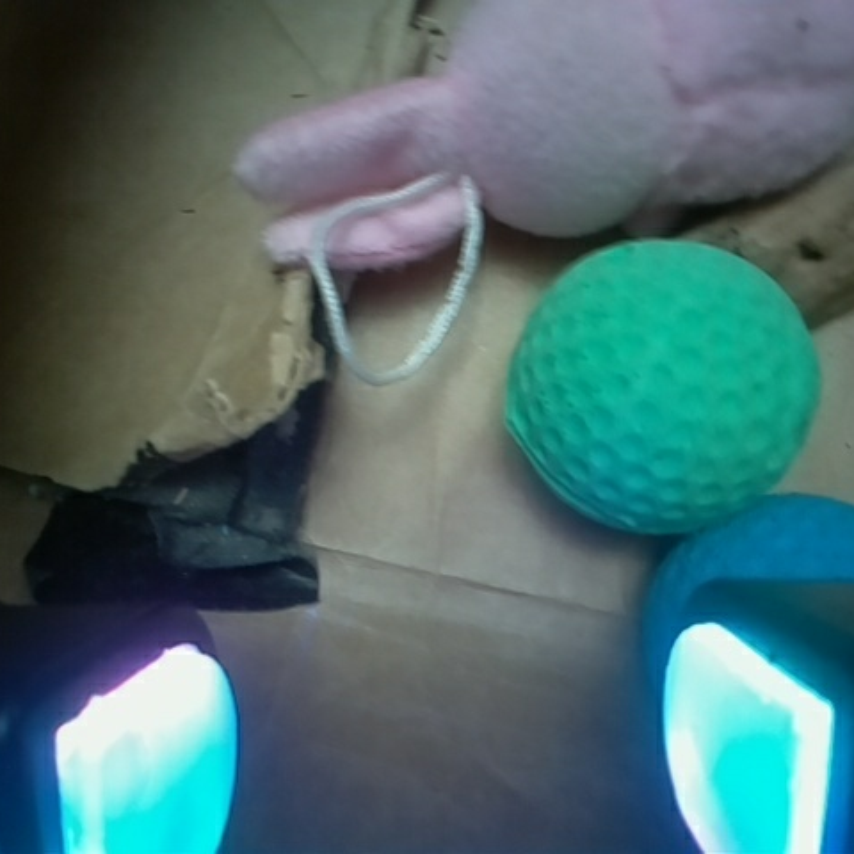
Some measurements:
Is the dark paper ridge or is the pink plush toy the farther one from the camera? dark paper ridge
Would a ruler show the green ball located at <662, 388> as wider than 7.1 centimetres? no
